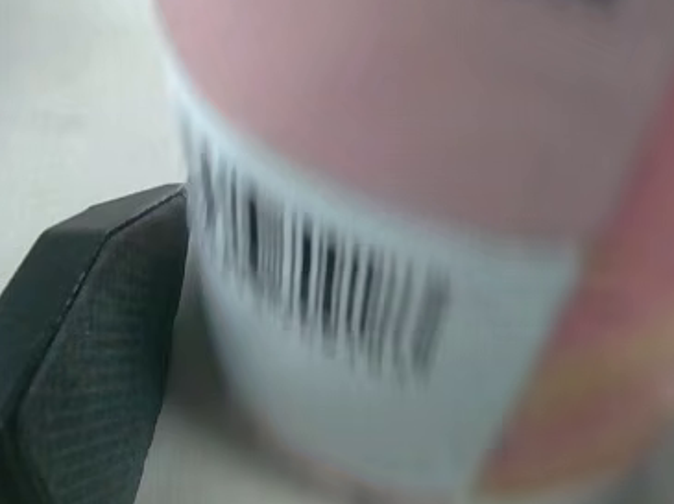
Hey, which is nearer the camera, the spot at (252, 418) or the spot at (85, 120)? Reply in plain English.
The closer one is the spot at (252, 418).
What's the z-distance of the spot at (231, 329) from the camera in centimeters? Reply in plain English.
It's roughly 7.2 cm from the lens.
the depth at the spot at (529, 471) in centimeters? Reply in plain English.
Its depth is about 7.2 cm.
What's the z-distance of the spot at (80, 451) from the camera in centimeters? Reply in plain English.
Its depth is about 6.7 cm.
